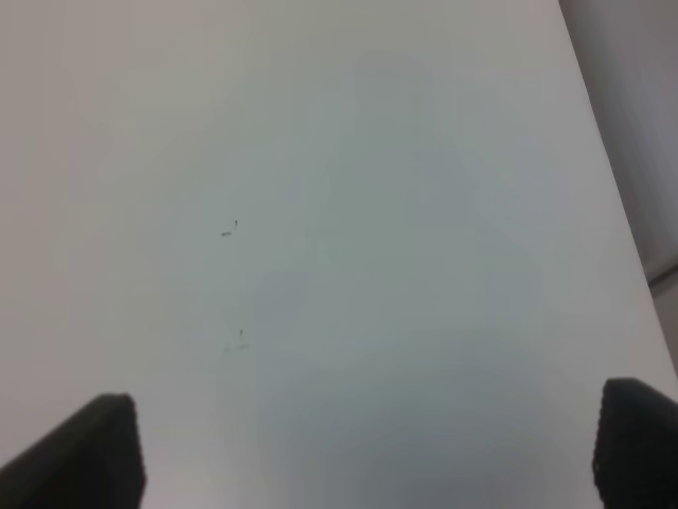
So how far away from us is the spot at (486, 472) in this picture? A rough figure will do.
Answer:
42 cm, roughly.
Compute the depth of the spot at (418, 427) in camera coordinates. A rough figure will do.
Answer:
The camera is 42 cm from the spot at (418, 427).
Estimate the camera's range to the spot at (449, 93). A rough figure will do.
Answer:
The spot at (449, 93) sits about 53 cm away.
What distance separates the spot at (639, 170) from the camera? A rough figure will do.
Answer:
About 58 cm.
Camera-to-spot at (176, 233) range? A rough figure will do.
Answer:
It's about 46 cm away.
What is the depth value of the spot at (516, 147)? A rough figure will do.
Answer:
Roughly 52 cm.
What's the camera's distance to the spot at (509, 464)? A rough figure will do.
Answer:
About 42 cm from the camera.
